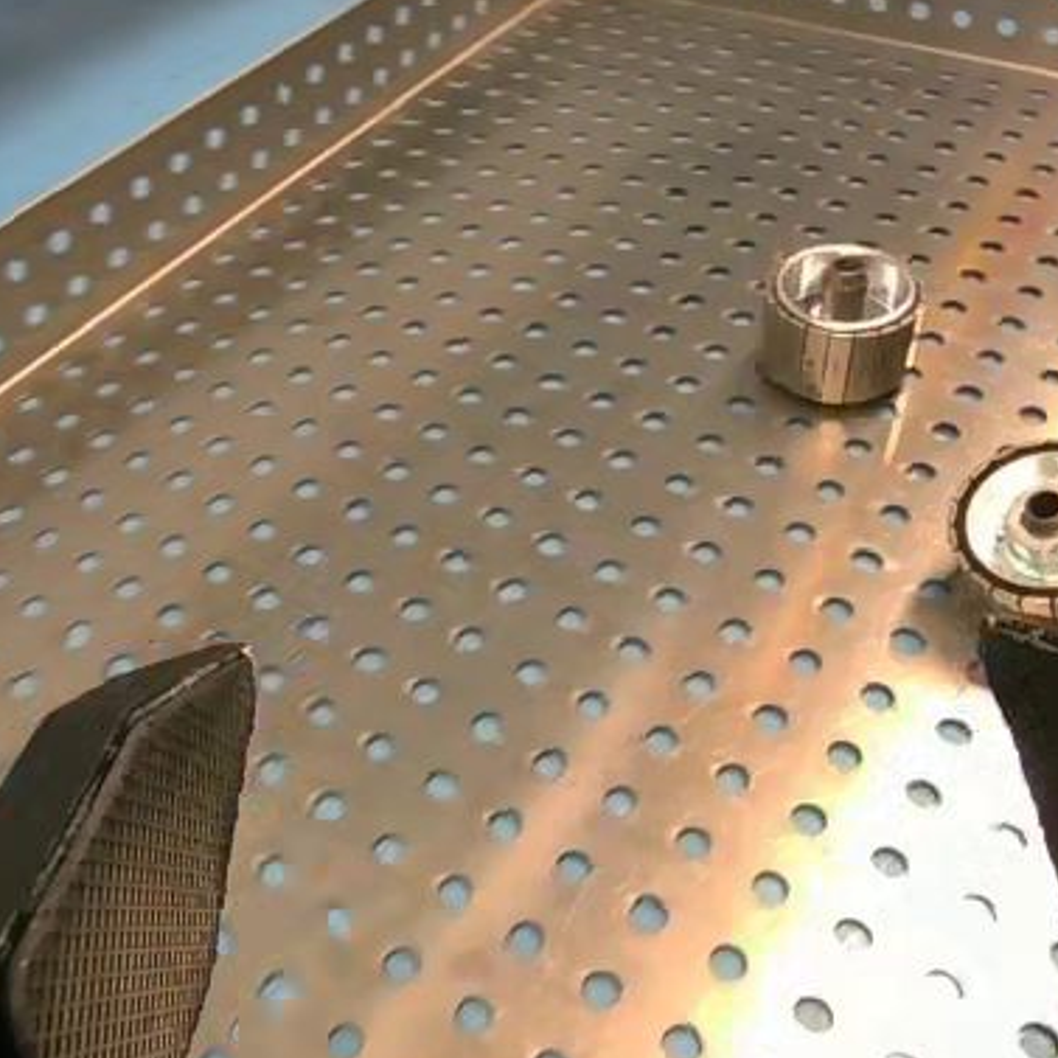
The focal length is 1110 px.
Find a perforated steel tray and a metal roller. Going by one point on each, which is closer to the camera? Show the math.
Perforated steel tray: pixel (641, 857), depth ≈ 19.9 cm
Metal roller: pixel (840, 301), depth ≈ 26.6 cm
Depths: 19.9 < 26.6
Closer: perforated steel tray
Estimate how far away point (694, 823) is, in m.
0.20
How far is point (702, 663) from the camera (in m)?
0.23
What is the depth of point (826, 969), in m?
0.18
